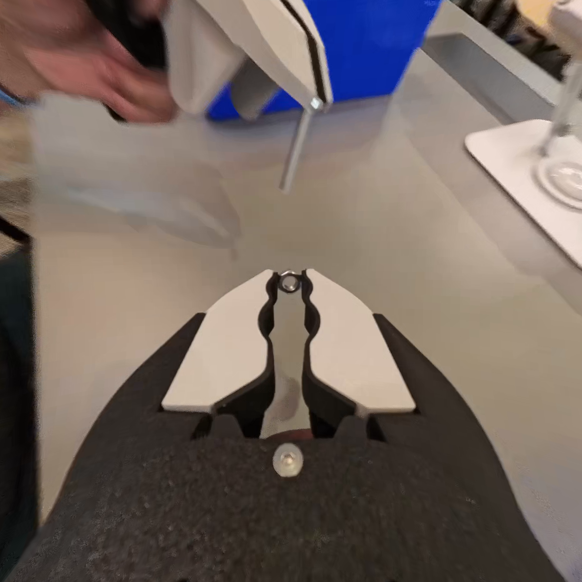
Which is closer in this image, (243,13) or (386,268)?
(243,13)

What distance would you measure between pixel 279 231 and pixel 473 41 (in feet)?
1.822

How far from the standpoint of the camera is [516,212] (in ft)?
0.908

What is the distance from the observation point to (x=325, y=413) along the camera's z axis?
72 mm

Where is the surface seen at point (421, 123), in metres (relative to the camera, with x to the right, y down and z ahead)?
(0.177, -0.227, 0.331)

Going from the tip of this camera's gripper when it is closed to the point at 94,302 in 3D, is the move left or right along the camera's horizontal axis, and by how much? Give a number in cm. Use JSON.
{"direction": "left", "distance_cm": 16.1}

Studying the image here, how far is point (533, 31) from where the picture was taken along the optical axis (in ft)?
6.784

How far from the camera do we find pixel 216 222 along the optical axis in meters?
0.242

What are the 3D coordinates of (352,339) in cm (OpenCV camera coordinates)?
(2.1, 1.7, 8.3)

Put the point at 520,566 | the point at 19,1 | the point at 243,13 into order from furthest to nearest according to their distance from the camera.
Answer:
the point at 19,1, the point at 243,13, the point at 520,566

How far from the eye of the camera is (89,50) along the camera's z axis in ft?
0.460

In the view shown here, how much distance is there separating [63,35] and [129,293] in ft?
0.522

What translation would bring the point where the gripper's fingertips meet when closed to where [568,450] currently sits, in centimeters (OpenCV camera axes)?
(20.5, 12.7, 3.6)

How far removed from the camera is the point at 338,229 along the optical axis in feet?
0.817

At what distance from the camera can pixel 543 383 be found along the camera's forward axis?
0.652ft

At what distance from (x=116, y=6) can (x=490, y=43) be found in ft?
2.145

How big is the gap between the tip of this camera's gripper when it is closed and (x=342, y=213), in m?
0.146

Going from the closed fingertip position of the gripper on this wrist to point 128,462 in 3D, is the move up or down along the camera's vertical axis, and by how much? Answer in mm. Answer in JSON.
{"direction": "down", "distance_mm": 46}

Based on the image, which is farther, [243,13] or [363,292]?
[363,292]

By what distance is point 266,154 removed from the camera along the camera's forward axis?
0.936 ft

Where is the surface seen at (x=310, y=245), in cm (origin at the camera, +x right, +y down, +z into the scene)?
(1.9, -4.4, 23.9)

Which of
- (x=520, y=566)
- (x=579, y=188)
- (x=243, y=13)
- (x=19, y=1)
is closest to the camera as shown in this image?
(x=520, y=566)

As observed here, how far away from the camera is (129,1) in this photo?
0.095 meters

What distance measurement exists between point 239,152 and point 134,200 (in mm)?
126

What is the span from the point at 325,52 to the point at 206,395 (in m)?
0.363

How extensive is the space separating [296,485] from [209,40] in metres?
0.151

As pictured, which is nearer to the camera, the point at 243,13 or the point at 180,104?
the point at 243,13
